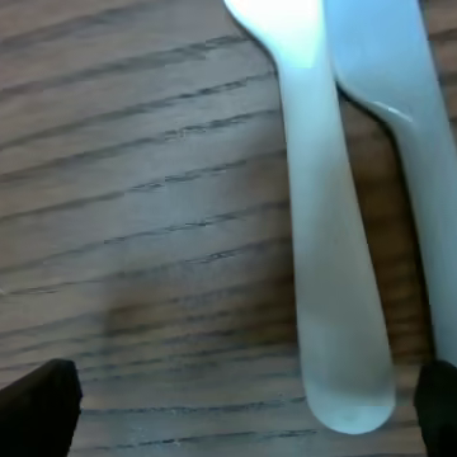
The planar move that aligns the end effector with the white plastic utensil near x=349, y=381 is 3 cm right and 1 cm down.
The approach-axis offset between the TCP and the white plastic utensil near x=349, y=381 is 1 cm.
